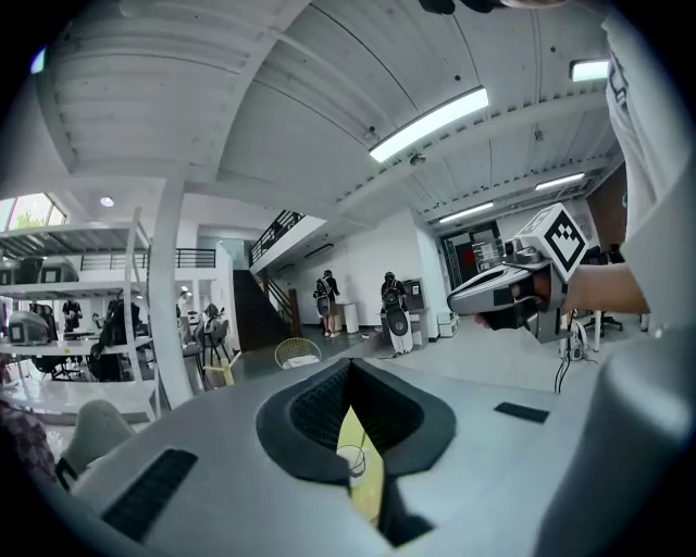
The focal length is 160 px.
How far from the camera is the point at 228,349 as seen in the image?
2.85 metres

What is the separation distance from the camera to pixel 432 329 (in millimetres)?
2969

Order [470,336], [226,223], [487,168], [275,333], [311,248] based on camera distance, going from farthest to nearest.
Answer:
[226,223]
[311,248]
[275,333]
[470,336]
[487,168]

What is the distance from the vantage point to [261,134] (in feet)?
4.07

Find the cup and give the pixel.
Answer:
(351,461)

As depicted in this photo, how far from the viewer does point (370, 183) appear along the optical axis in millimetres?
2352

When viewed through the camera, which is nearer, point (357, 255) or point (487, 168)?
point (487, 168)

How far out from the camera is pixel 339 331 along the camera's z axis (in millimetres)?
4092

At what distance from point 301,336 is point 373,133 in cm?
433.2

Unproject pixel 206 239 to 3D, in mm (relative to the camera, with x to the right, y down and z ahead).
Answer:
(-6486, -1712, 5964)

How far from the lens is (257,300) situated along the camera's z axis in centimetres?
478.8

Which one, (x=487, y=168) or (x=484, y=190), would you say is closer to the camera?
(x=487, y=168)

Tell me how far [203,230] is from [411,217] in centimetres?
843.3

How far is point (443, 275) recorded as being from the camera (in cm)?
447.9

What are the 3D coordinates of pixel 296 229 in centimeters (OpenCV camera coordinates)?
(-125.8, -115.9, 372.4)

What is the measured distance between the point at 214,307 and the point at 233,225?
16.355 ft

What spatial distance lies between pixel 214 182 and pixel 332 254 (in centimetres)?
347.7

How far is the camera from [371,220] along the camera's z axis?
372.2cm
